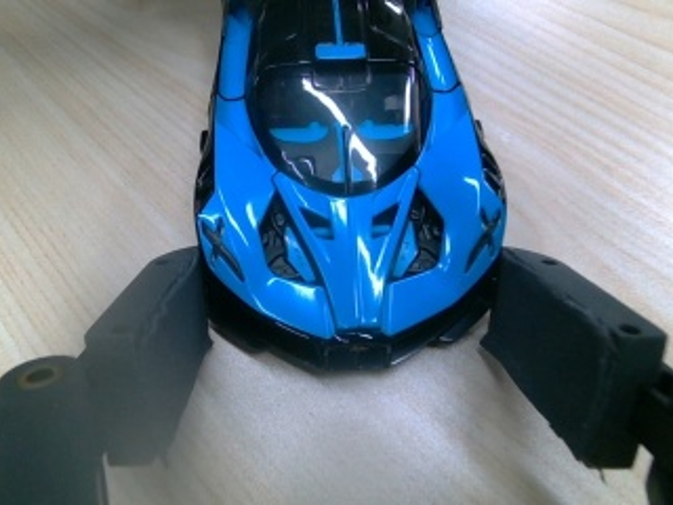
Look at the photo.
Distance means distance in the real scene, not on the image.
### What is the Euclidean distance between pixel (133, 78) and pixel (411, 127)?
~10.3 cm

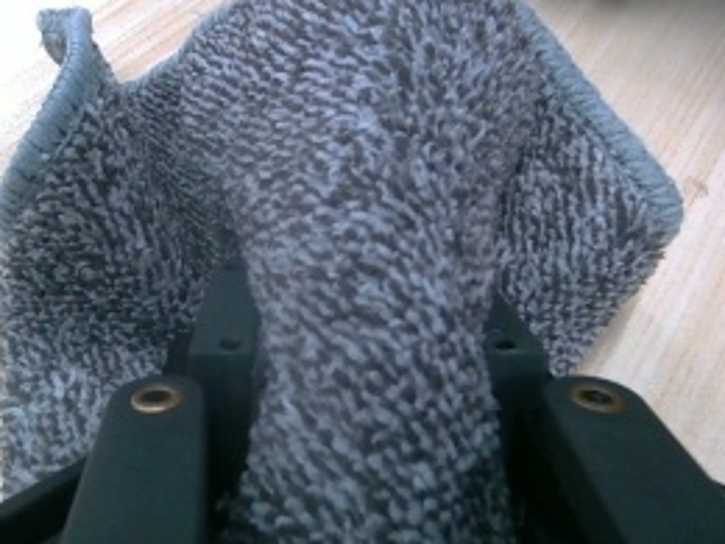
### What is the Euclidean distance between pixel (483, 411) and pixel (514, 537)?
~1.5 cm

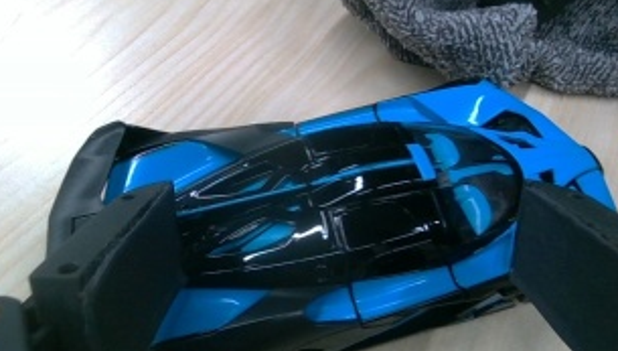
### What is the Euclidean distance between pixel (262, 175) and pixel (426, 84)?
~10.3 cm

